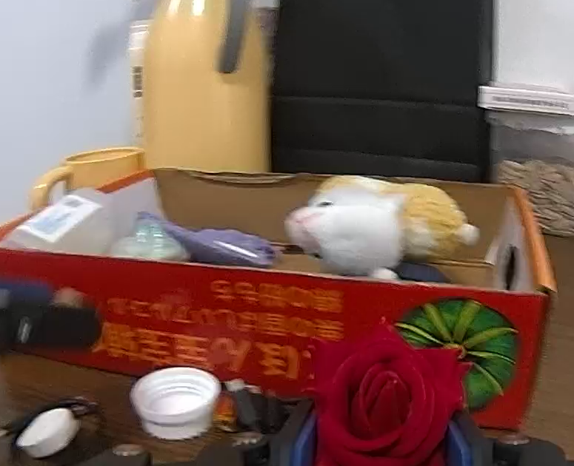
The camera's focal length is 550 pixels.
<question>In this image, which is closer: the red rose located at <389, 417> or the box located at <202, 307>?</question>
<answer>The red rose</answer>
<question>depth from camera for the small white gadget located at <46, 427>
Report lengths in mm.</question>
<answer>223 mm</answer>
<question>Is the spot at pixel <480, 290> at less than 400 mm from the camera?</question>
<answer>Yep</answer>
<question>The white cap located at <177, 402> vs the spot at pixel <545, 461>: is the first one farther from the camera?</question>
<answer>Yep</answer>
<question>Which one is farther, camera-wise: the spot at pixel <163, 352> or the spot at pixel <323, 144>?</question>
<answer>The spot at pixel <323, 144></answer>
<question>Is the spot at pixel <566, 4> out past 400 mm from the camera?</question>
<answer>Yep</answer>
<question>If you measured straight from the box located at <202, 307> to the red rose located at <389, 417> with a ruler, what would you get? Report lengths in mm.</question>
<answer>149 mm</answer>
